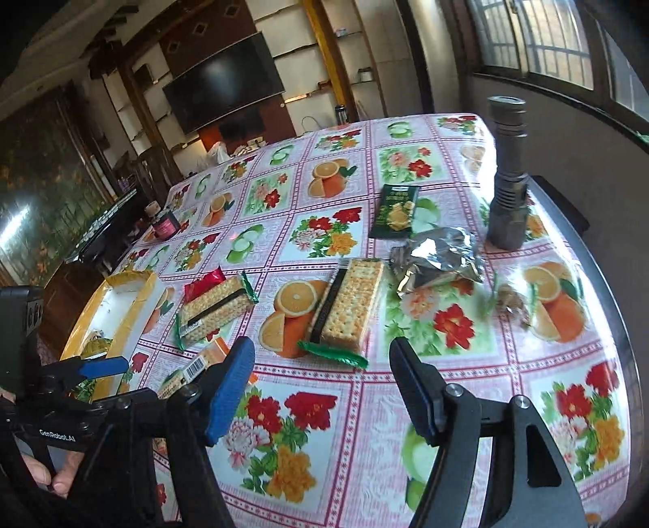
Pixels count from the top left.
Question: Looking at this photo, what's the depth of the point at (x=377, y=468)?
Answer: Roughly 124 millimetres.

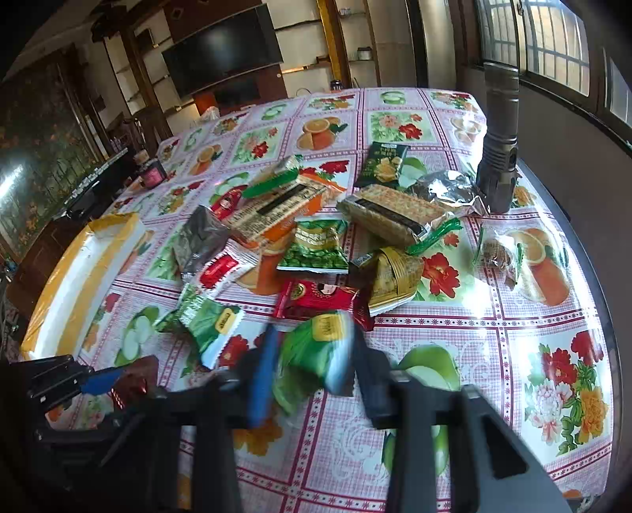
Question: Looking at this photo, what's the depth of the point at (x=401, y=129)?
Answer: Roughly 300 millimetres.

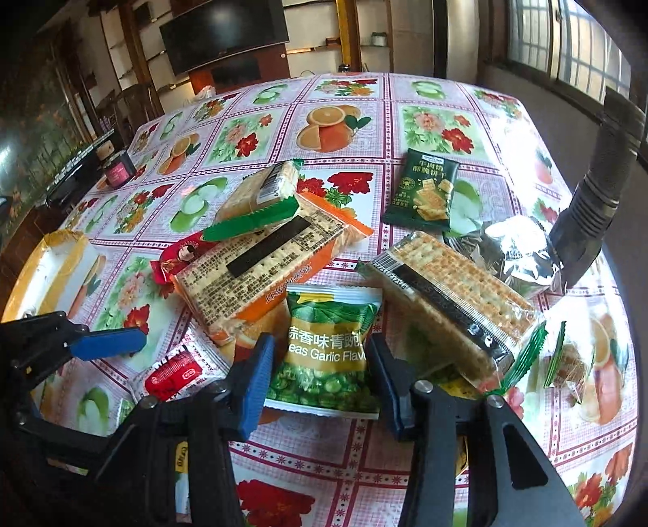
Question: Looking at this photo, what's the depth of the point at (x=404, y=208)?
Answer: Roughly 178 millimetres.

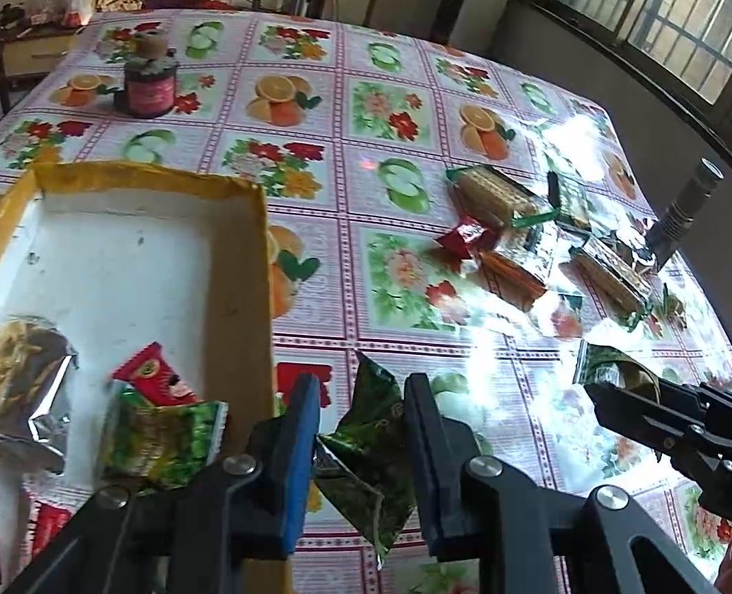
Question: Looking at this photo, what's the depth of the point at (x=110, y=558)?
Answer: Roughly 51 millimetres.

